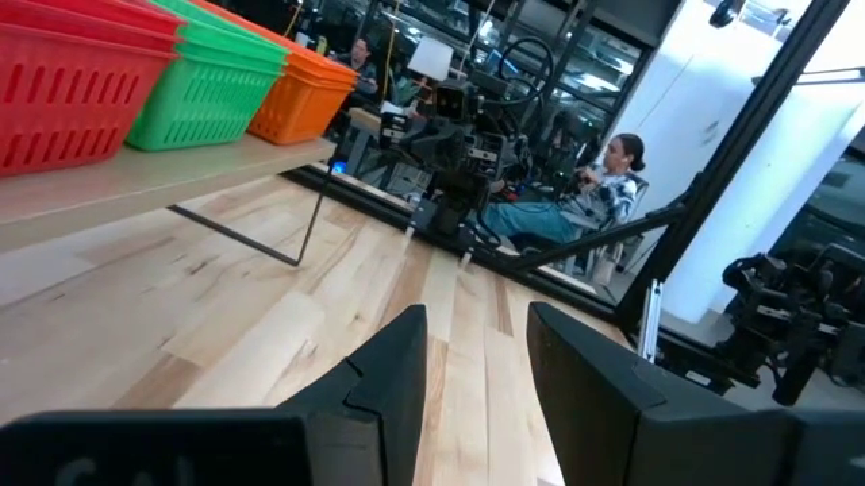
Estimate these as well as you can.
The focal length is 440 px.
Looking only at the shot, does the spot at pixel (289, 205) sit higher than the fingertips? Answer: yes
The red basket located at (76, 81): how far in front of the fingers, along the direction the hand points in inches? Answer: 3.2 inches
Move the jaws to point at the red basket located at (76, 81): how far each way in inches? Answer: 5.9 inches to the left / 2.3 inches up
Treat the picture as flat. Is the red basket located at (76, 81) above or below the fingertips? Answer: above
